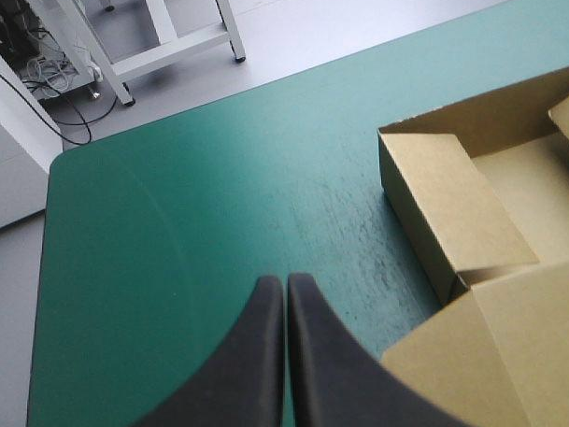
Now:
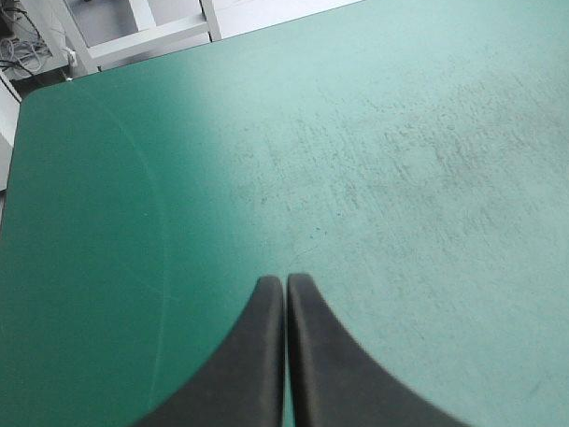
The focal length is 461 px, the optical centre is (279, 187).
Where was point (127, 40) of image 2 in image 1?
[149, 55]
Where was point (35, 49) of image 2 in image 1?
[62, 67]
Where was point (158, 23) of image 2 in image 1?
[179, 34]
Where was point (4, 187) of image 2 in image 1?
[39, 210]
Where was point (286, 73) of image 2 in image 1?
[309, 130]
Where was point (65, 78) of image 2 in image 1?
[92, 94]
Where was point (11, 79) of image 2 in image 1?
[41, 99]
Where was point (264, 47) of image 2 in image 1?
[286, 99]
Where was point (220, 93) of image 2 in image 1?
[242, 155]
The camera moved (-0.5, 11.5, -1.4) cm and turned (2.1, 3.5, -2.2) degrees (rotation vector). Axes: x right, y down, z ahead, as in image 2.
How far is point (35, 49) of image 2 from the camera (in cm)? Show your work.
In image 1: (62, 67)
Lens distortion: small
Without the rotation = (62, 67) rotated by (-2.1, -3.5, 2.2) degrees = (33, 73)
Parallax in y = 73 − 49 = 24 px
Pixels from centre = 73 − 187 = -114 px
Depth = (focal length × move down − pixels from centre × move ahead) ÷ parallax = (461 × 11.5 − (-114) × (-1.4)) ÷ 24 = (5301.5 − 159.6) ÷ 24 = 5141.9 ÷ 24 = 214.2 cm
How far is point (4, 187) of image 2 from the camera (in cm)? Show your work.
In image 1: (39, 210)
Lens distortion: small
Without the rotation = (39, 210) rotated by (-2.1, -3.5, 2.2) degrees = (0, 218)
Parallax in y = 218 − 187 = 31 px
Pixels from centre = 218 − 187 = 31 px
Depth = (focal length × move down − pixels from centre × move ahead) ÷ parallax = (461 × 11.5 − 31 × (-1.4)) ÷ 31 = (5301.5 − (-43.4)) ÷ 31 = 5344.9 ÷ 31 = 172.4 cm
